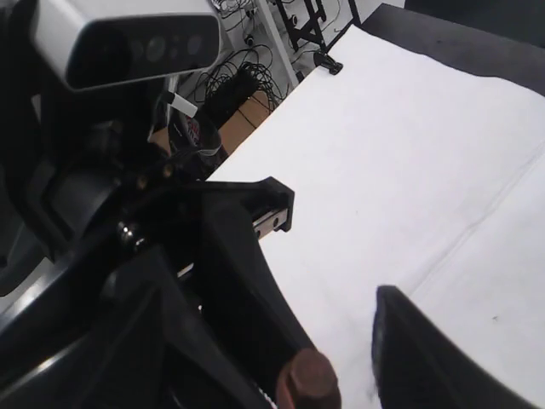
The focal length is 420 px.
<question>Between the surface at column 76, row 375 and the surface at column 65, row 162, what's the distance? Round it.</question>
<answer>Approximately 10 cm.</answer>
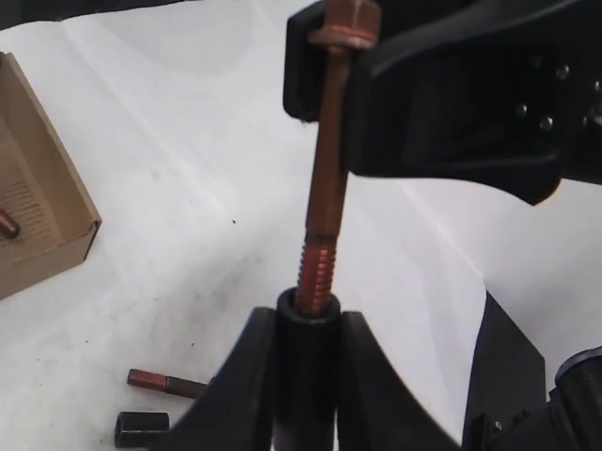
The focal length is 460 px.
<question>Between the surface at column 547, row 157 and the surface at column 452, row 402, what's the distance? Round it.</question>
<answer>Approximately 39 cm.</answer>
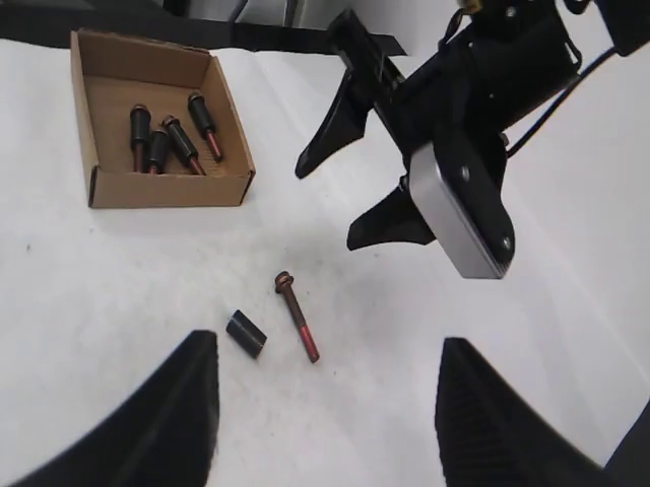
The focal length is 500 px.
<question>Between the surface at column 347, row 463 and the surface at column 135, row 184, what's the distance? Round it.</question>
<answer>Approximately 25 cm.</answer>
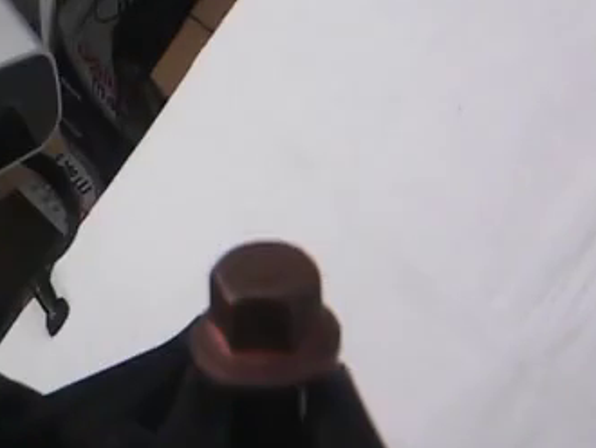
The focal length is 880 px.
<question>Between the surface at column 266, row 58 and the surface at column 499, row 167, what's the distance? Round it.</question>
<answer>Approximately 22 cm.</answer>
